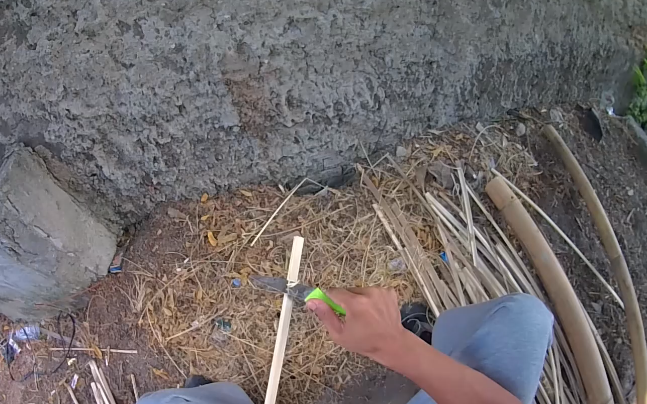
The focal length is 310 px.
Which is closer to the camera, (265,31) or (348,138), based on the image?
(265,31)

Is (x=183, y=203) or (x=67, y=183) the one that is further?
(x=183, y=203)

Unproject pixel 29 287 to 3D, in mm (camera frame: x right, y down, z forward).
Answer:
(-993, 268, 672)

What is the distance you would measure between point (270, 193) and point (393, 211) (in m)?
0.425

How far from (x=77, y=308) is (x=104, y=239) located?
11.64 inches

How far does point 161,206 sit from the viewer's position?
986mm

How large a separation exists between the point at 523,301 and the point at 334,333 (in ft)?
0.913

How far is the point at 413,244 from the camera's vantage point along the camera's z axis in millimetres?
928

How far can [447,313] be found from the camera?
66.0cm

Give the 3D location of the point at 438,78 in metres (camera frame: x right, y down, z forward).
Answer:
(0.406, -0.426, 0.959)

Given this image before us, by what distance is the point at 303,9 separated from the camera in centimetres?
66.9

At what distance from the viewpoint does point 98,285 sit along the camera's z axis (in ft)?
2.712

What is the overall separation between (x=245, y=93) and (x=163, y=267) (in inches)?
23.98

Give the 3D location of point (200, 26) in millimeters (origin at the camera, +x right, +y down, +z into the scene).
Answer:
(-267, -431, 616)

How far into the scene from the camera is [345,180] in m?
1.213

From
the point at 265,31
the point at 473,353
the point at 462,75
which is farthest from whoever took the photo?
the point at 462,75

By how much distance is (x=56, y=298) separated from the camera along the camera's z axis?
0.760m

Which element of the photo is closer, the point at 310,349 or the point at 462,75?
the point at 310,349

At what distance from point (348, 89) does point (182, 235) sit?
2.344ft

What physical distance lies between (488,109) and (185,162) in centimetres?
119.5

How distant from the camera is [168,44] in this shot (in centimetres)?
61.7

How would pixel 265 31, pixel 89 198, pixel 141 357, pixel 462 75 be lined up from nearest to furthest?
1. pixel 265 31
2. pixel 141 357
3. pixel 89 198
4. pixel 462 75

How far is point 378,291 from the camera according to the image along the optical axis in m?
0.380
